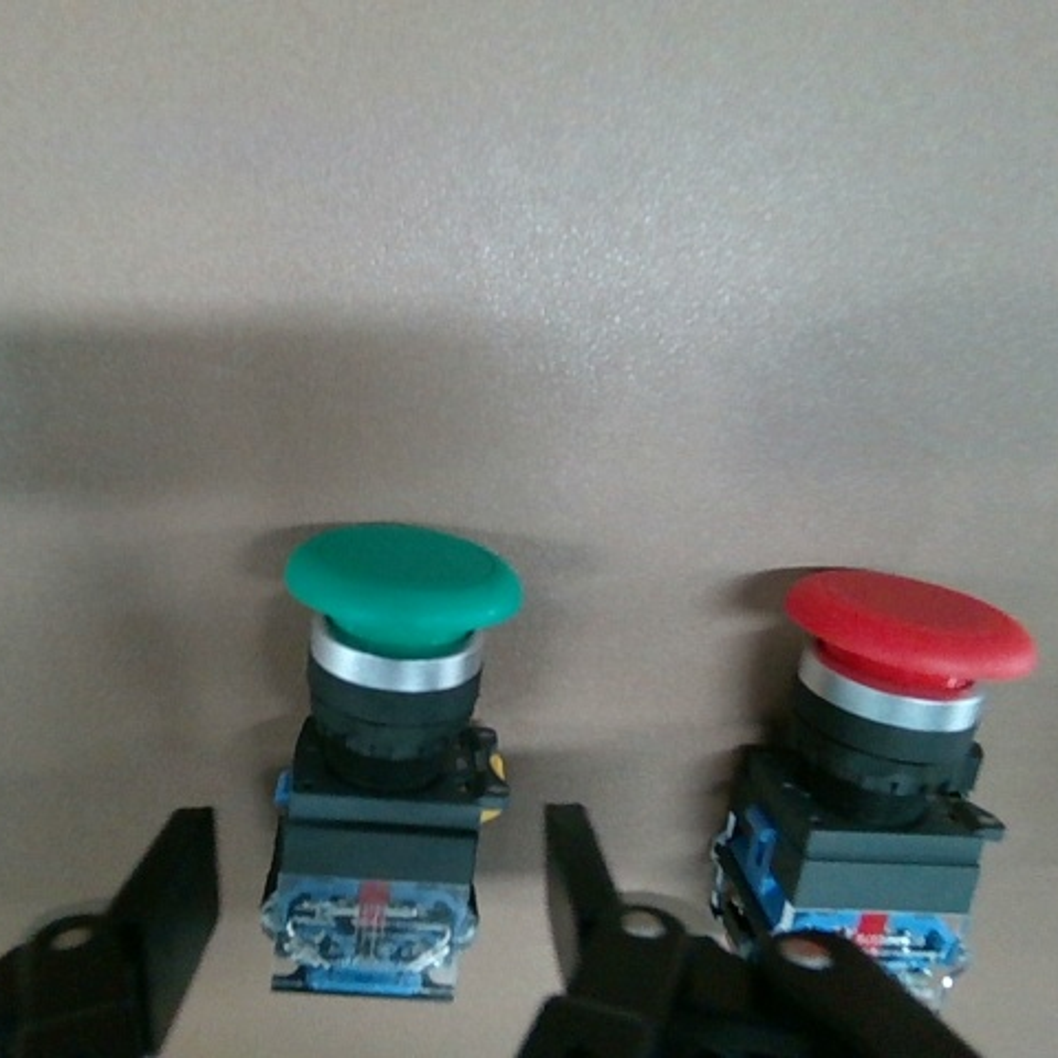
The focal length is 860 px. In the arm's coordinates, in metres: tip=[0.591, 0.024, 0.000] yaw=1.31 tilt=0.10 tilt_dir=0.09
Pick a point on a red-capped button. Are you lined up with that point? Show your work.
Red-capped button: at (898, 633)
Going straight down, the gripper lands at: (378, 842)
Error right in the picture ≈ 0.085 m
Error up in the picture ≈ 0.047 m
Picture right, in the arm's axes = (cos(yaw), sin(yaw)) = (cos(1.31), sin(1.31)) = (0.258, 0.966)
Picture up, in the arm's axes = (-sin(yaw), cos(yaw)) = (-0.966, 0.258)
Move = error right × picture right + error up × picture up = 0.085 × (0.258, 0.966) + 0.047 × (-0.966, 0.258) = (-0.023, 0.094) m
Target = tip + move = (0.591, 0.024) + (-0.023, 0.094) = (0.568, 0.118) m
Length of the move = √((-0.023)² + 0.094²) = 0.097 m
Lined up (within 0.02 m)? 0.097 ≥ 0.02, so no
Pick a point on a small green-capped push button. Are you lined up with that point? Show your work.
Small green-capped push button: at (402, 589)
Going straight down, the gripper lands at: (378, 842)
Error right in the picture ≈ 0.005 m
Error up in the picture ≈ 0.057 m
Picture right, in the arm's axes = (cos(yaw), sin(yaw)) = (cos(1.31), sin(1.31)) = (0.258, 0.966)
Picture up, in the arm's axes = (-sin(yaw), cos(yaw)) = (-0.966, 0.258)
Move = error right × picture right + error up × picture up = 0.005 × (0.258, 0.966) + 0.057 × (-0.966, 0.258) = (-0.054, 0.020) m
Target = tip + move = (0.591, 0.024) + (-0.054, 0.020) = (0.537, 0.044) m
Length of the move = √((-0.054)² + 0.020²) = 0.058 m
Lined up (within 0.02 m)? 0.058 ≥ 0.02, so no
